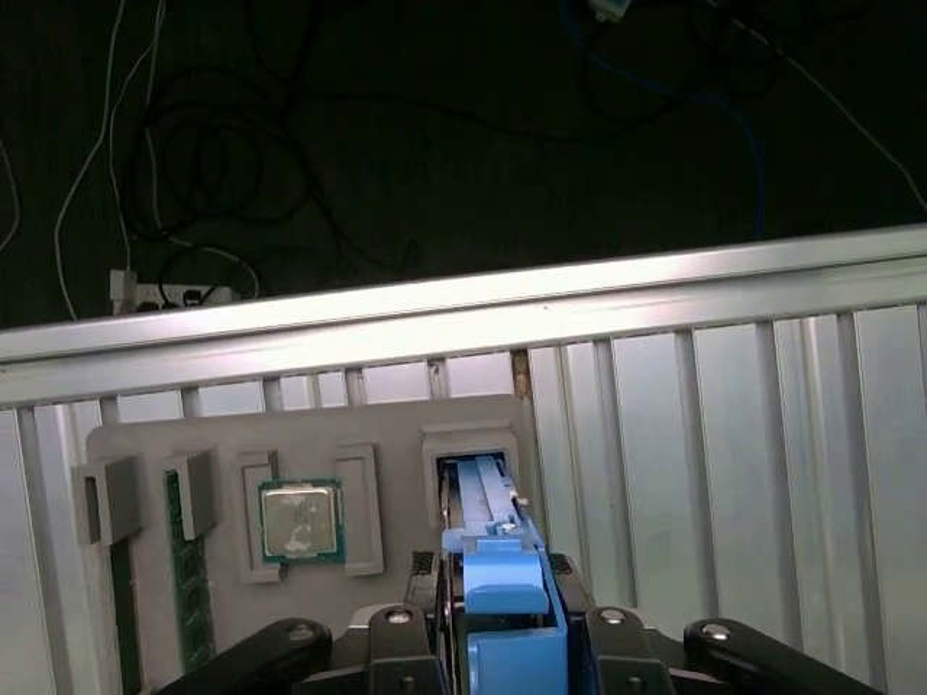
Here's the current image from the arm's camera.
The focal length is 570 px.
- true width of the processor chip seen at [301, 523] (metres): 0.036
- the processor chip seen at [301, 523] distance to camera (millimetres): 256
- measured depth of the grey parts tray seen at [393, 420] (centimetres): 26.8
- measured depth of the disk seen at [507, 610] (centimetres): 11.6
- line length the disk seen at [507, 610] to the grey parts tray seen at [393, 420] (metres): 0.159
